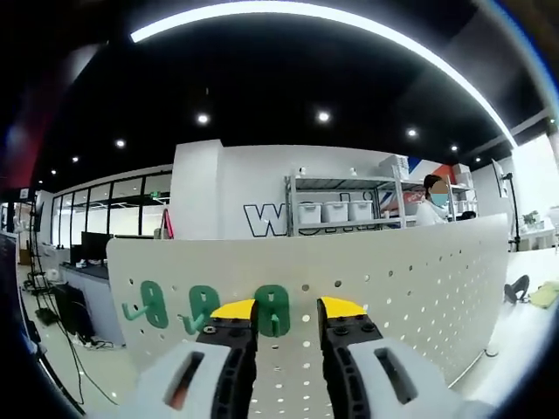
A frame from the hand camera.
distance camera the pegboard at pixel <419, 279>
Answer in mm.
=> In camera coordinates, the pegboard at pixel <419, 279> has a depth of 138 mm.
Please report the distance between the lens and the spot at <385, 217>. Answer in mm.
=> In camera coordinates, the spot at <385, 217> has a depth of 2201 mm.
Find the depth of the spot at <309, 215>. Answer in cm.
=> The z-distance from the camera to the spot at <309, 215> is 206.8 cm.
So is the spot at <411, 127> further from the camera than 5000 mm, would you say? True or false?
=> False.
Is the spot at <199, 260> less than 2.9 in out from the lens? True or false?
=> False.
